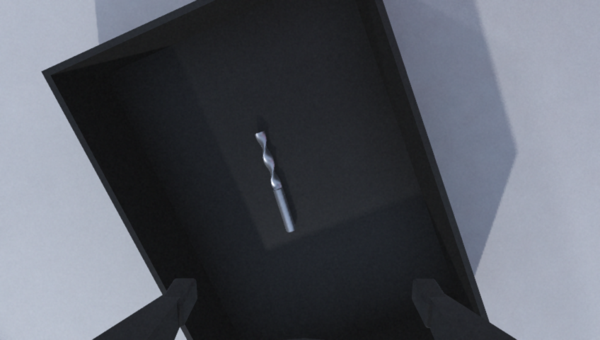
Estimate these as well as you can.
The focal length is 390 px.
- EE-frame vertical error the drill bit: Up 0.005 metres
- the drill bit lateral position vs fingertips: Left 0.017 metres
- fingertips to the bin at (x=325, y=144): Right 0.012 metres, then up 0.029 metres, then forward 0.117 metres
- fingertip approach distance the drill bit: 0.113 metres
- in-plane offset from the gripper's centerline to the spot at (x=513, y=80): Right 0.120 metres, then up 0.066 metres
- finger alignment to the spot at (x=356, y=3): Right 0.028 metres, then up 0.107 metres
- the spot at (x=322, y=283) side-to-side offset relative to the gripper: Right 0.013 metres
